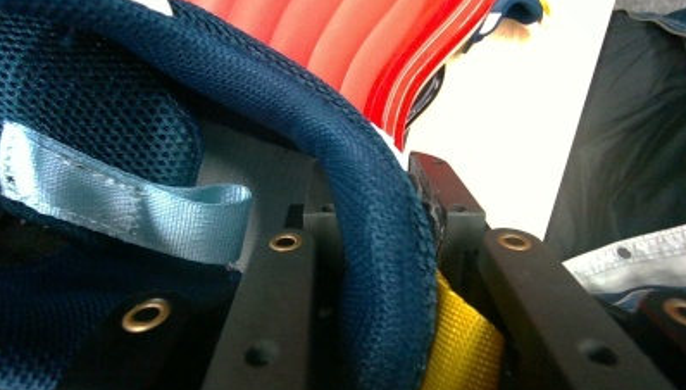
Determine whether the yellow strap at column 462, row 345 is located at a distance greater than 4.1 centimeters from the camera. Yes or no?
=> Yes
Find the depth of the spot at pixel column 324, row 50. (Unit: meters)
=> Approx. 0.176 meters
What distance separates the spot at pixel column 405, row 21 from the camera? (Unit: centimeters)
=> Approx. 17.5 centimeters
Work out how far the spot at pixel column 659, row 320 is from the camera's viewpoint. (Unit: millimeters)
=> Approx. 60 millimeters
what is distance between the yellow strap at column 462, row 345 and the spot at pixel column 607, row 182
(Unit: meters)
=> Approx. 0.565 meters
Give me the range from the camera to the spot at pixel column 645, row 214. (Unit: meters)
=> Approx. 0.478 meters
